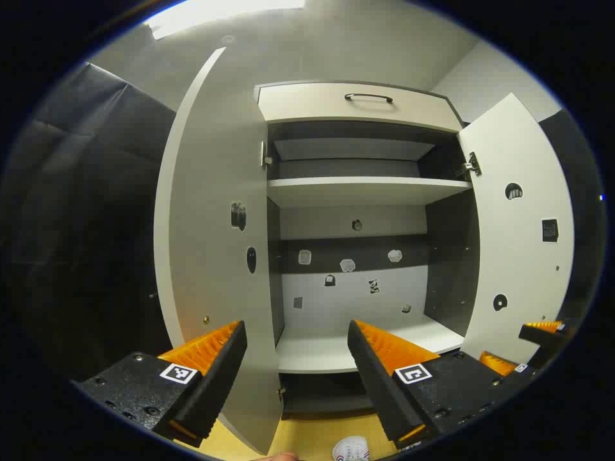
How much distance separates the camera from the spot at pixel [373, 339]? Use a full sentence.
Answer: The spot at pixel [373, 339] is at a depth of 10.9 cm.
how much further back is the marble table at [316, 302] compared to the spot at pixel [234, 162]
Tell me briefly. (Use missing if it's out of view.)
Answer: missing
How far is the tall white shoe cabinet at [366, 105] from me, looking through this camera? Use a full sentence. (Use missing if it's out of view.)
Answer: Relative to the camera, the tall white shoe cabinet at [366, 105] sits at a depth of 37.4 cm.
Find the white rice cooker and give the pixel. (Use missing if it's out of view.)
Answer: missing
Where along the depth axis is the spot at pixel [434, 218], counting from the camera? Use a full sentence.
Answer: The spot at pixel [434, 218] appears at a camera distance of 53.9 cm.
